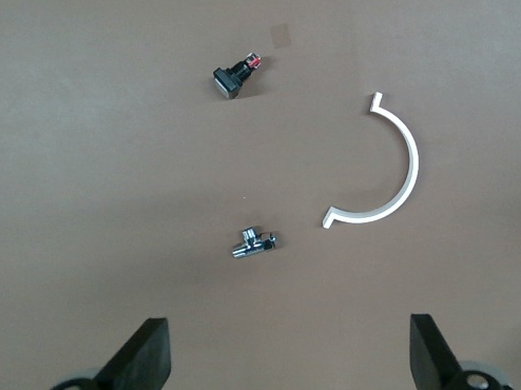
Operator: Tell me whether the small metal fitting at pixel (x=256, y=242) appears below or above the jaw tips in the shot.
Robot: above
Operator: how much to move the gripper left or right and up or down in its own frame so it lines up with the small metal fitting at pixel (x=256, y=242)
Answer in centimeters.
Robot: 7.3 centimeters to the left, 7.0 centimeters down
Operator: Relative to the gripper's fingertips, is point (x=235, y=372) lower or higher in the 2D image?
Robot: lower
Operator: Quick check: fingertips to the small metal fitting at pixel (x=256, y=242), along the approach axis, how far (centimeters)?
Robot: about 38.7 centimeters
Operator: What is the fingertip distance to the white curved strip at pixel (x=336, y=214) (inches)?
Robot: about 15.4 inches
